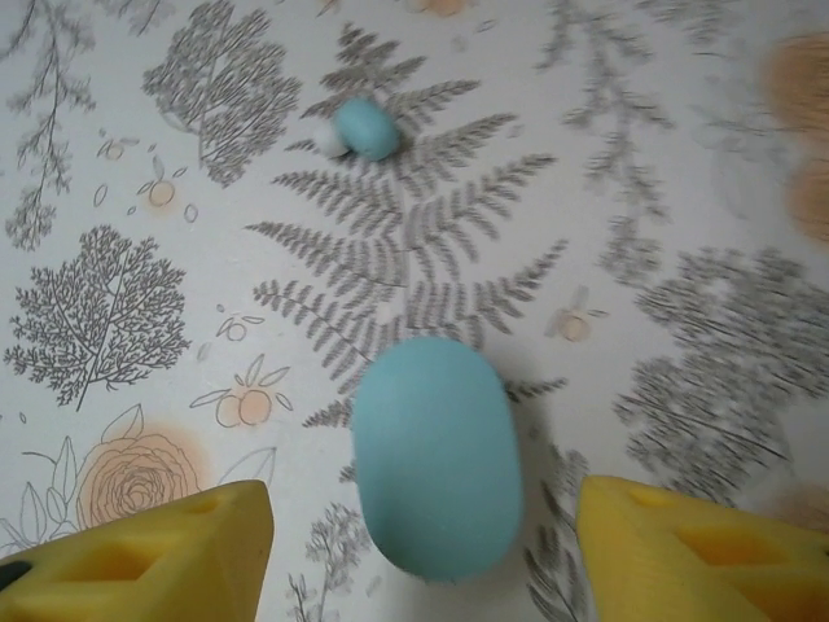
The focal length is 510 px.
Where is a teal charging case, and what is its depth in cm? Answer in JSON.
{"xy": [434, 454], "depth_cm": 12.3}
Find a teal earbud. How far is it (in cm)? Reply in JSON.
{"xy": [367, 130], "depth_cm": 15.9}
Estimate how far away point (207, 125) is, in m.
0.177
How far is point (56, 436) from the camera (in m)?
0.158
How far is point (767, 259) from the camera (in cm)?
15.2
